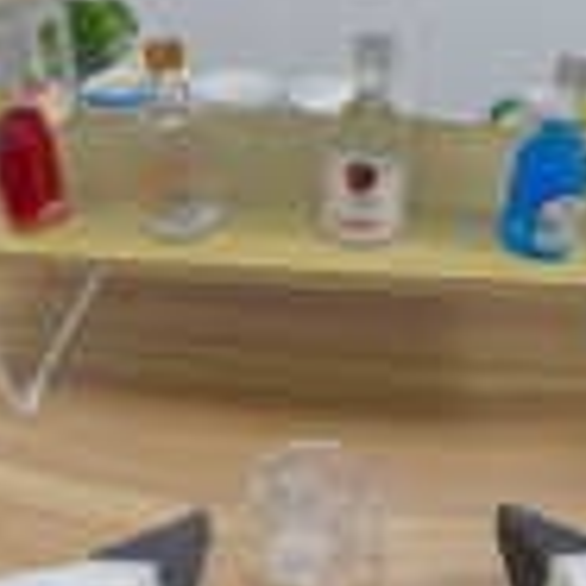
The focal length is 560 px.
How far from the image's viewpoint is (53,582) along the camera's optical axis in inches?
3.40

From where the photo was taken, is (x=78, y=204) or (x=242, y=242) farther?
(x=78, y=204)

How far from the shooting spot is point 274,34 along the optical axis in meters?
1.90

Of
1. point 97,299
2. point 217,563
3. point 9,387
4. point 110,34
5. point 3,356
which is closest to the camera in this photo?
point 217,563

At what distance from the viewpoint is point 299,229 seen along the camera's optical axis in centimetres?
28.1

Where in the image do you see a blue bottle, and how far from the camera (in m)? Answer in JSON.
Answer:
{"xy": [545, 192], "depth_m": 0.232}

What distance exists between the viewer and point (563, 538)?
0.324ft

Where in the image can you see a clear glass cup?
(311, 519)

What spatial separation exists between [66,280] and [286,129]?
0.900 ft

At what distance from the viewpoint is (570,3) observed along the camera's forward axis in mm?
1648

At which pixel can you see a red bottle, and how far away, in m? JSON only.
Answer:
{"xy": [28, 166], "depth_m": 0.261}

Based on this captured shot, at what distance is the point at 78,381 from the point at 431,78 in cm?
188.9

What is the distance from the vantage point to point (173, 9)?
73.49 inches

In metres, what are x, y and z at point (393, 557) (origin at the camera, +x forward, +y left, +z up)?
(0.300, -0.057, -0.160)

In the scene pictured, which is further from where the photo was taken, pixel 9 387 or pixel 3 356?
pixel 3 356

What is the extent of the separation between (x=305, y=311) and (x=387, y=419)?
0.13m

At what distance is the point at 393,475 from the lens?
1.133 ft

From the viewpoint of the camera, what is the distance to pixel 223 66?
2.00 meters

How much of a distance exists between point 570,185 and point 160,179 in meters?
0.19

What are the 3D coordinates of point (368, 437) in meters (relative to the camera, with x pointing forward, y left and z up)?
(0.370, -0.051, -0.101)
